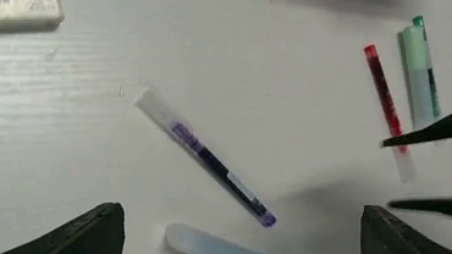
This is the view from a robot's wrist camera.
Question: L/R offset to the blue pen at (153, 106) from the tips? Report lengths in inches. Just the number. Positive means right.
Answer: -2.6

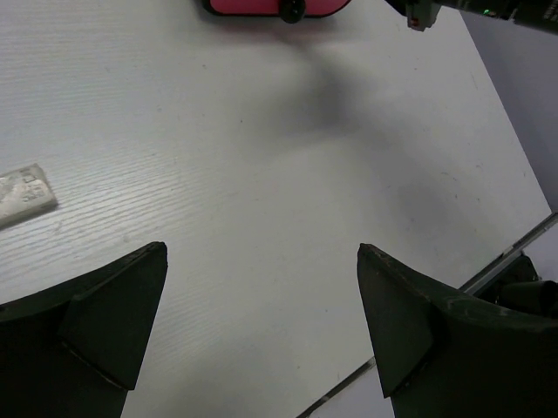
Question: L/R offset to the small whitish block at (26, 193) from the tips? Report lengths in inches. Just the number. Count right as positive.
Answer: -6.6

